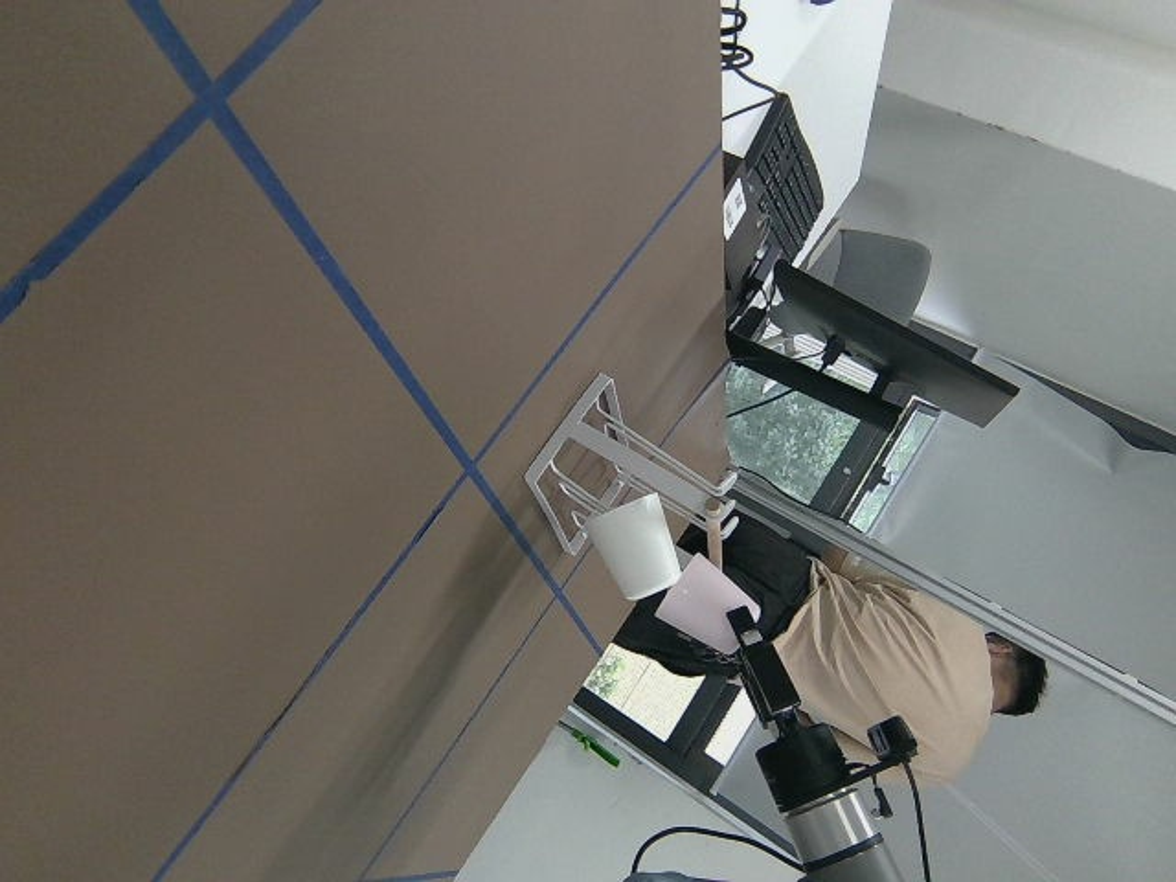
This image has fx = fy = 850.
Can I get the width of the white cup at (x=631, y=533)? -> approx. 6.4 centimetres
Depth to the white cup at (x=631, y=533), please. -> approx. 76.9 centimetres
